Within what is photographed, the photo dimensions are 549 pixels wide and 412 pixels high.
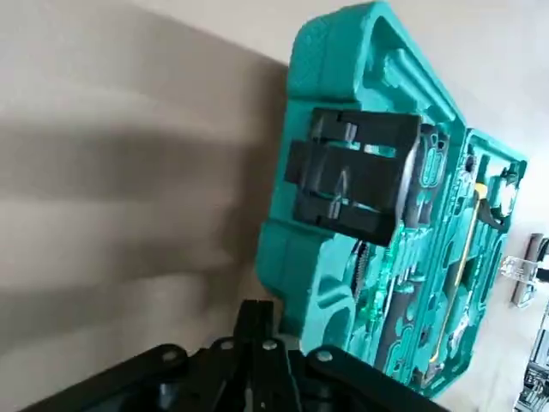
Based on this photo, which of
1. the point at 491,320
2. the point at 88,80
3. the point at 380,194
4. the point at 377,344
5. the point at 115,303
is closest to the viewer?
the point at 380,194

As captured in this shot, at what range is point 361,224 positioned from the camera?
11.2 centimetres

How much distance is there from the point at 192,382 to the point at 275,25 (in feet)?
0.610

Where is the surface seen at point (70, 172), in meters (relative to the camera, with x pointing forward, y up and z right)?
(0.143, 0.016, -0.089)

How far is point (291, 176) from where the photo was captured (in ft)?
0.413

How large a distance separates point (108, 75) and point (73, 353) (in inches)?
5.18

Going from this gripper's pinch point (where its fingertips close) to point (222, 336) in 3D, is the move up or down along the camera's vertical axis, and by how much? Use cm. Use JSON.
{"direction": "down", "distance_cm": 3.2}

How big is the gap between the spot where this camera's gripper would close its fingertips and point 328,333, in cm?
3.5

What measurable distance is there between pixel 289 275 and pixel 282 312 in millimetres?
16

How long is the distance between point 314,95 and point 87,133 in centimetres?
9.9

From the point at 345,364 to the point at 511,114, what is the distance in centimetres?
55.9

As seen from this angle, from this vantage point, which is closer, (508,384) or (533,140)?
(533,140)

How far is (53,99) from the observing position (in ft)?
0.435

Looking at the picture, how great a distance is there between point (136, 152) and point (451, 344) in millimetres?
482

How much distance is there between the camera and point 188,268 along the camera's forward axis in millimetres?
191

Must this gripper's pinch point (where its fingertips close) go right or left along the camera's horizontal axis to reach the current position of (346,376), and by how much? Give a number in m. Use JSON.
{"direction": "right", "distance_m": 0.028}

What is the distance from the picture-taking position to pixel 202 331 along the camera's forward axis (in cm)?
20.8

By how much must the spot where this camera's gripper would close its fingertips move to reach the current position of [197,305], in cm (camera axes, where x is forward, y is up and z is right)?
(4.5, -0.7, -3.9)

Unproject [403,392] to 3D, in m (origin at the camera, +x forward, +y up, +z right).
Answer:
(0.086, -0.047, 0.033)

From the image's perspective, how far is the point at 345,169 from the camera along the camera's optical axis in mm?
115

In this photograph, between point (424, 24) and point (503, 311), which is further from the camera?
point (503, 311)

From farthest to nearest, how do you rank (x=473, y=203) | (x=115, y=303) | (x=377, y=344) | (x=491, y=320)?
1. (x=491, y=320)
2. (x=473, y=203)
3. (x=377, y=344)
4. (x=115, y=303)

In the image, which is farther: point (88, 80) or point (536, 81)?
point (536, 81)

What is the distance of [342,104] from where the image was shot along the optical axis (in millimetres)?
122

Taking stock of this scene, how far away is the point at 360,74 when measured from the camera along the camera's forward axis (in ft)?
0.380

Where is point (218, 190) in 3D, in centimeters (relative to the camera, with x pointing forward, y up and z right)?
(19.2, 1.2, -3.3)

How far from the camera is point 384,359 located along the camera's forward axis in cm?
30.2
